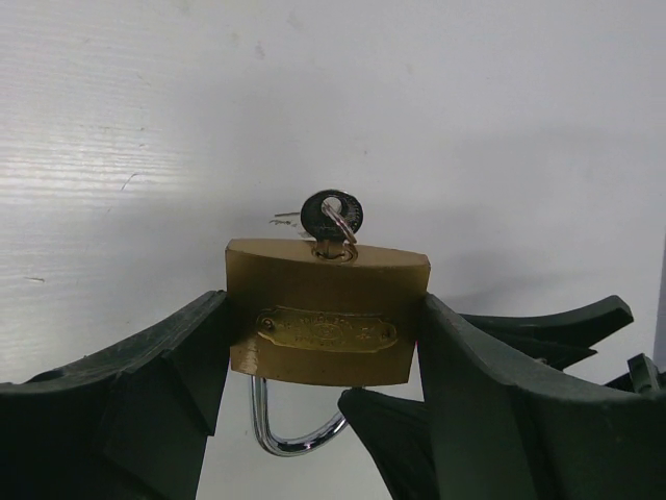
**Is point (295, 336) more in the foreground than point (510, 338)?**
Yes

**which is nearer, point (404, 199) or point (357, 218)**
point (357, 218)

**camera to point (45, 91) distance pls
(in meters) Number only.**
0.205

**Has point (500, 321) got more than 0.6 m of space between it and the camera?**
No

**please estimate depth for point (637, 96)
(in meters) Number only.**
0.402

